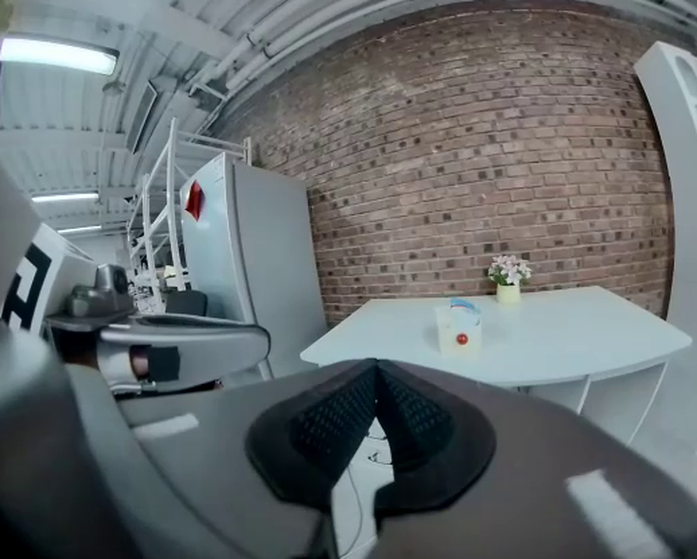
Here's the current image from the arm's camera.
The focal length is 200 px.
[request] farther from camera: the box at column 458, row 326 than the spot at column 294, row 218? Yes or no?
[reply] no
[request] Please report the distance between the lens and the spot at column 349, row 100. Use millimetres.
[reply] Somewhere near 938 millimetres.
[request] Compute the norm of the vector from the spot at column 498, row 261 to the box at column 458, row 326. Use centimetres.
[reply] Just about 46.7 centimetres.
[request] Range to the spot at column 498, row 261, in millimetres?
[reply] 718 millimetres or so.
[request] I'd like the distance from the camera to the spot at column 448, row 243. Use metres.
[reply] Around 0.884 metres.
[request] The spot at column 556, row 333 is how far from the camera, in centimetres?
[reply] Roughly 41.0 centimetres from the viewpoint.
